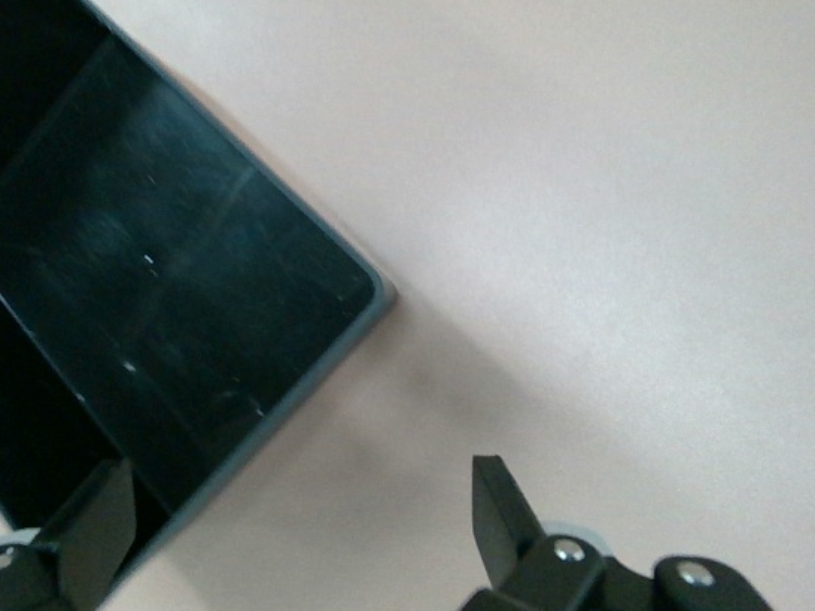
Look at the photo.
Operator: Is the box at 85,328 left or right of the gripper, and by how much? Answer in a sentence.
Robot: It comes to 176 mm left.
Operator: Along the approach vector, what's the offset from the TCP to the box at 85,328? Tell me briefly.
Robot: About 261 mm, forward only.
